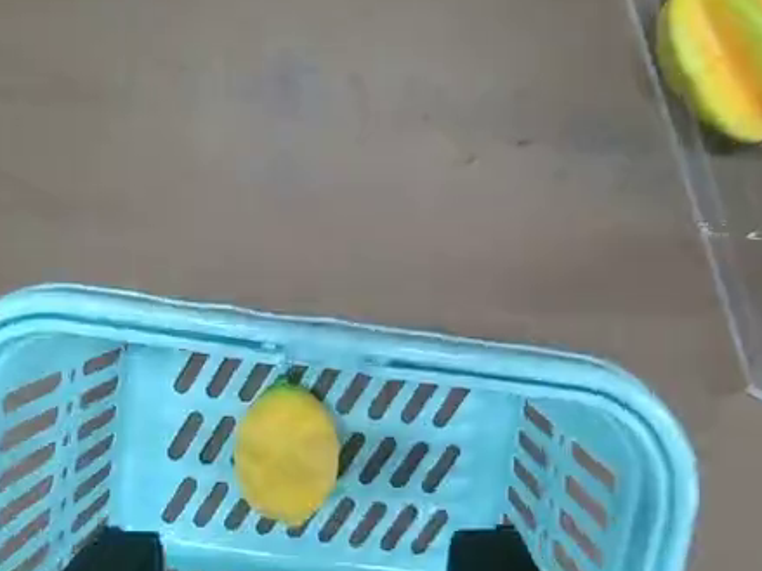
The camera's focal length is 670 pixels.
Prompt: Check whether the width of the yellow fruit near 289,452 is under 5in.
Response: yep

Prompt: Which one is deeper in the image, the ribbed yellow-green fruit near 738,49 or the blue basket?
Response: the ribbed yellow-green fruit

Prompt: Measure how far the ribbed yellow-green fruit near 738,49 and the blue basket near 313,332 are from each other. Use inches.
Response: 11in

